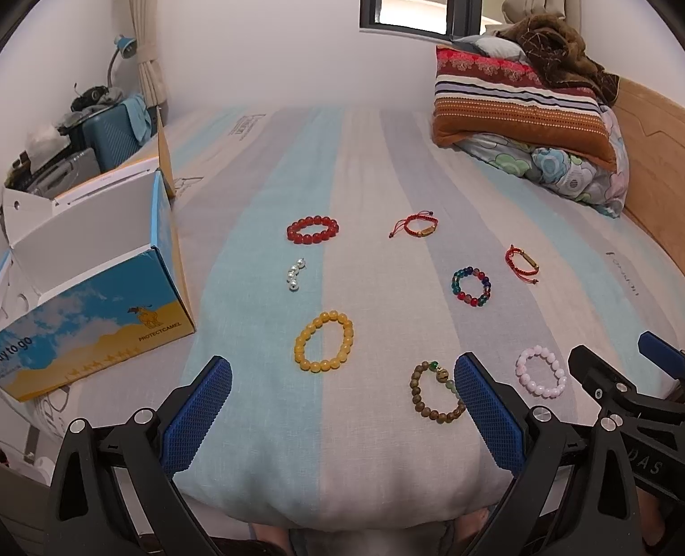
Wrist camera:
Q1. Estimate depth: the spot at pixel [462, 67]. Report lengths in millimeters. Just the number.
A1. 702

Q2. What's the camera's distance to the spot at pixel [275, 53]? Report lengths in millimeters. Just the number.
A2. 904

Q3. What's the as-the-crow-flies distance from the spot at pixel [462, 67] to the spot at pixel [237, 134]? Report lengths in millimeters. Just the number.
A3. 858

Q4. Are the camera and the spot at pixel [184, 442] separated by more than 100 millimeters?
A4. Nope

Q5. in the picture how much farther away the spot at pixel [237, 134] is than the spot at pixel [252, 180]
Report lengths in millimeters. Just the number.
A5. 287

Q6. From this vantage point, how far off is the spot at pixel [478, 297]? Report lengths in millimeters. Just the number.
A6. 328

